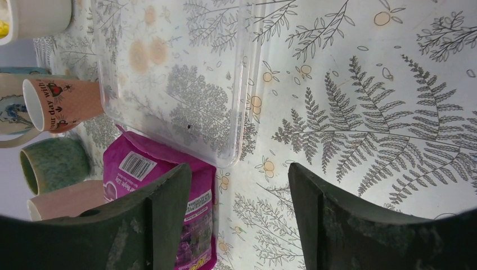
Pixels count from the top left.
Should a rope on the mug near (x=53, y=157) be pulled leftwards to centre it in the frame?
No
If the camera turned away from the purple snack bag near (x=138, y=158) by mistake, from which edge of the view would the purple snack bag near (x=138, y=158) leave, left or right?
Left
